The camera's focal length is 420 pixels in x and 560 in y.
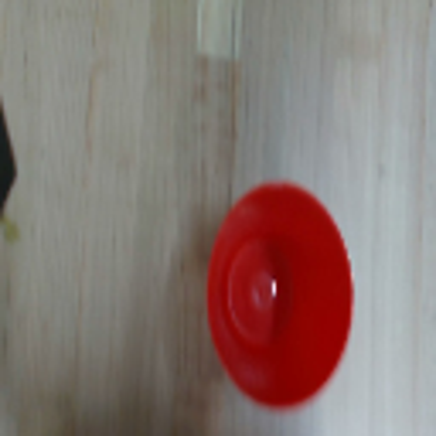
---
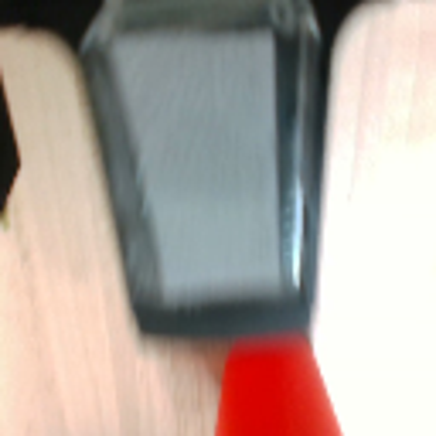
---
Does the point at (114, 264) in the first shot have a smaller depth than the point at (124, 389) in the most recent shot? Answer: no
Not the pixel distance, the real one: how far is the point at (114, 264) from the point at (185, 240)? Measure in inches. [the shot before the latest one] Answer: 2.1 inches
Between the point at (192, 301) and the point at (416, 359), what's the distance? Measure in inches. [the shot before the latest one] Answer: 6.3 inches
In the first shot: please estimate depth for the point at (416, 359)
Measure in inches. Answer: 11.6 inches
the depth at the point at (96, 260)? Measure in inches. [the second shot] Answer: 8.9 inches
